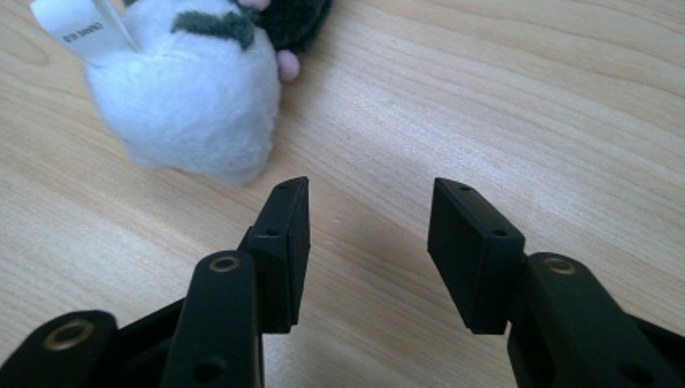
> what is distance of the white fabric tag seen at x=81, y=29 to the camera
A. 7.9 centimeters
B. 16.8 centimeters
A.
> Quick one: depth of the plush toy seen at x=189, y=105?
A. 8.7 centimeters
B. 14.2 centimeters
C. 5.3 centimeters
A.
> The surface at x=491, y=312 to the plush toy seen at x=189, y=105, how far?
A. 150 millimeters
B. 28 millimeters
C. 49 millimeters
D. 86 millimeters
D.
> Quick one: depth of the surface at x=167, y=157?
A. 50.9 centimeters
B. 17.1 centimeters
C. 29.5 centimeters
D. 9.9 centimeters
D.
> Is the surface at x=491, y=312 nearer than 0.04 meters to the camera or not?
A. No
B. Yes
A.
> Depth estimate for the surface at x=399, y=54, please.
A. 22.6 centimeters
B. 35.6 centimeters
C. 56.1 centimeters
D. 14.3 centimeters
D.
